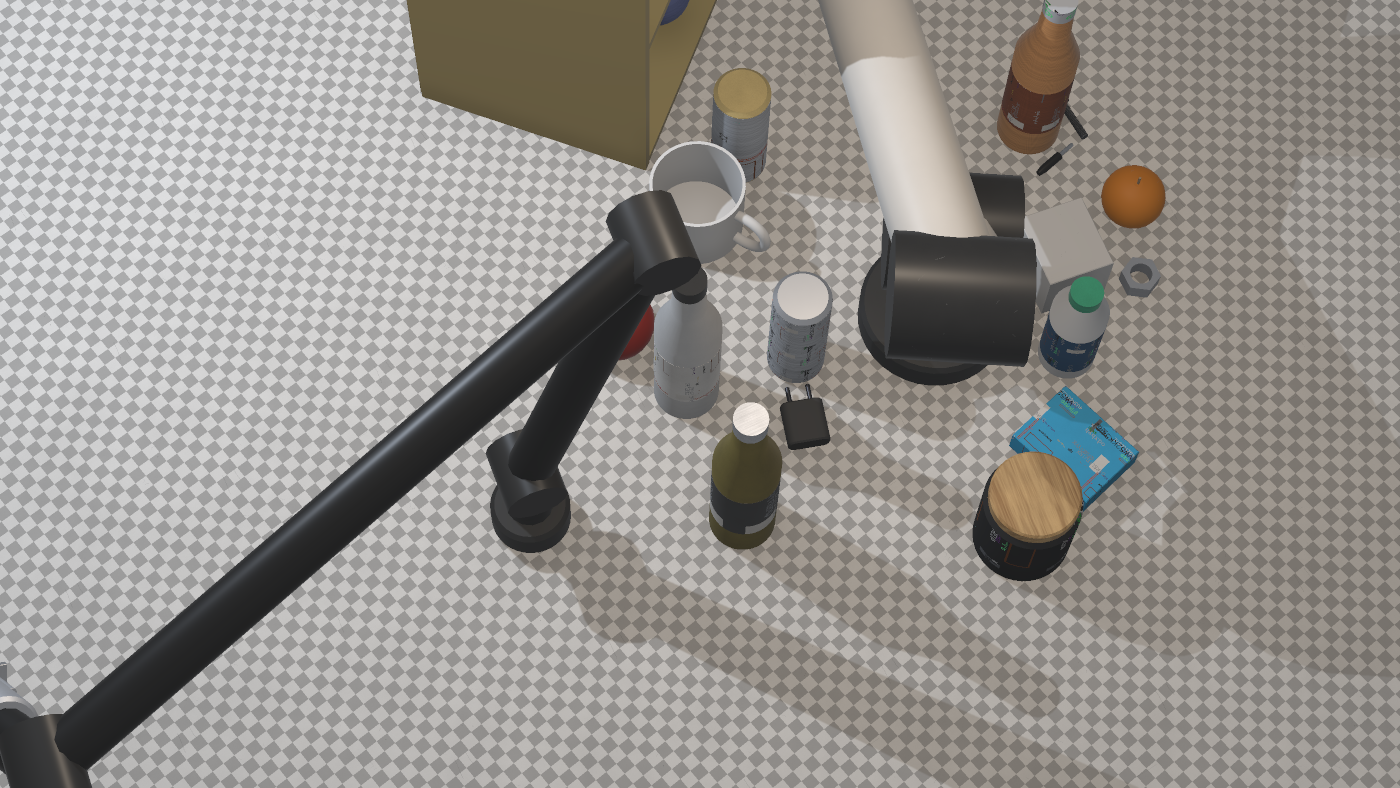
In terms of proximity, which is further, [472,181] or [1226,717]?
[472,181]

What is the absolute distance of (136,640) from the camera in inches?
92.95

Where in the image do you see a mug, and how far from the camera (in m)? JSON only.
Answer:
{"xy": [708, 198], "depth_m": 2.540}

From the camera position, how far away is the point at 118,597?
2376mm

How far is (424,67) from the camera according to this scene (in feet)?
8.29

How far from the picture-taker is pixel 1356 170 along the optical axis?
8.428 feet

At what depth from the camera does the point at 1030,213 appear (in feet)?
8.35

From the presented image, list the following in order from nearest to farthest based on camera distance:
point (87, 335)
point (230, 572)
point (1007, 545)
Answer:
point (230, 572) → point (1007, 545) → point (87, 335)

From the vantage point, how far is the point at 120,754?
2.32 meters

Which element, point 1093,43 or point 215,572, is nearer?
point 215,572

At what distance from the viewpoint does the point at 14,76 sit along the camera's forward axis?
258.4 centimetres

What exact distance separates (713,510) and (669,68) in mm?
477

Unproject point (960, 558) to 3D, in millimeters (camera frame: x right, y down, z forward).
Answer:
(234, 148, 2405)

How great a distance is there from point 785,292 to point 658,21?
265 millimetres

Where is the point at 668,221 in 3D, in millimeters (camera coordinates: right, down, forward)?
(-23, -128, 1981)

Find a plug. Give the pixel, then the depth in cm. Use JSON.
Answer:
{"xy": [1053, 160], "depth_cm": 255.8}

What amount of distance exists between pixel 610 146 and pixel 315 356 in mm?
342

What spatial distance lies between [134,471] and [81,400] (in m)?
0.09

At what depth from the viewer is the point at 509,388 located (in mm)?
1959
